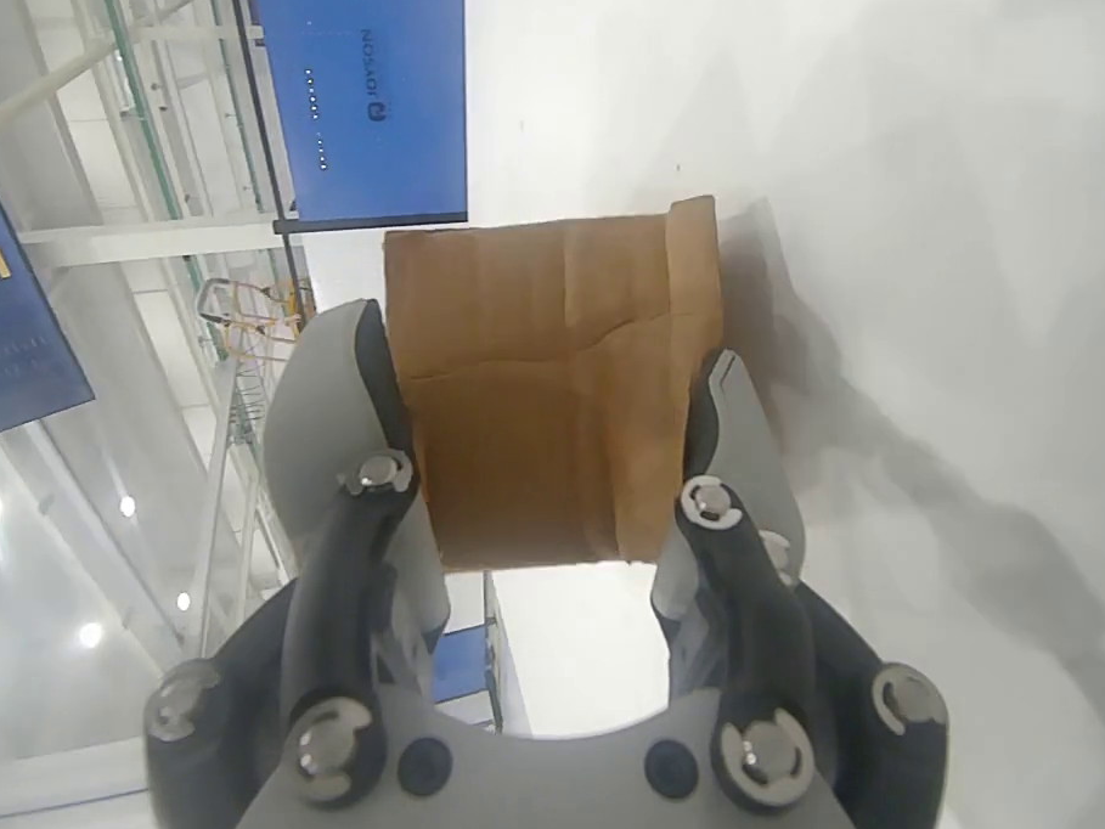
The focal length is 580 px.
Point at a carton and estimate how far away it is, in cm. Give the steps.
Pixel: (541, 357)
Edges: (546, 223), (583, 562)
Apparent span = √((583 − 546)² + (562 − 223)²) = 341 px
True span ≈ 8.1 cm
Depth = focal length × true span / apparent span = 580 × 8.1 / 341 = 13.8 cm
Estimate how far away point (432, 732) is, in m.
0.06
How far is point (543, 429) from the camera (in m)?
0.13
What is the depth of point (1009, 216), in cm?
8.6
